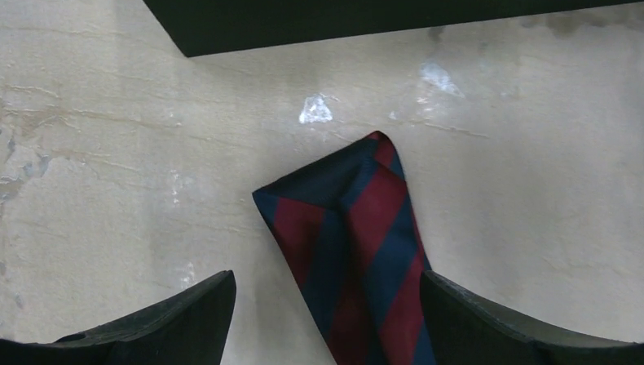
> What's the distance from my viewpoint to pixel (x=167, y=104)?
~189 mm
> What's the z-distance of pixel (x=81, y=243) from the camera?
~178 mm
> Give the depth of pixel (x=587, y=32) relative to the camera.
~201 mm
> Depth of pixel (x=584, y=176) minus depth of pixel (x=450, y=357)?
~86 mm
